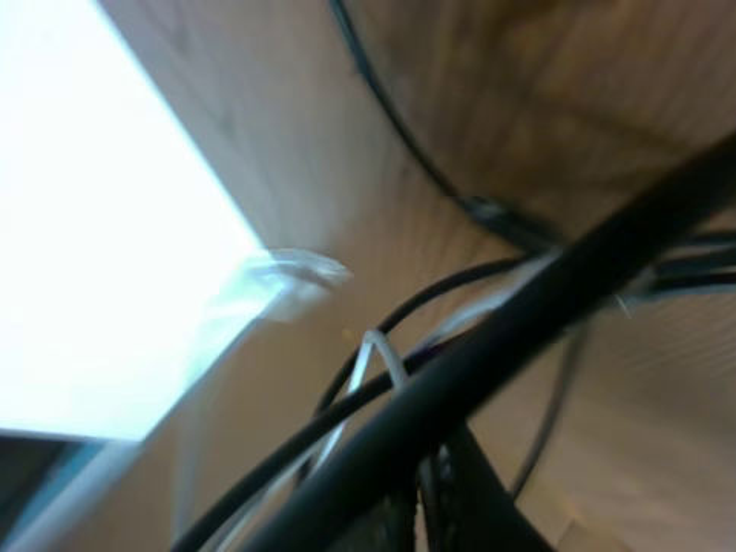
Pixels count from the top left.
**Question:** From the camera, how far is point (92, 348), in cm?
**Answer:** 60.9 cm

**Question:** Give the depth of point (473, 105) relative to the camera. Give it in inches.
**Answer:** 6.6 in

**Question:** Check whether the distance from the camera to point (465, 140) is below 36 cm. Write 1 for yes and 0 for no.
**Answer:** 1

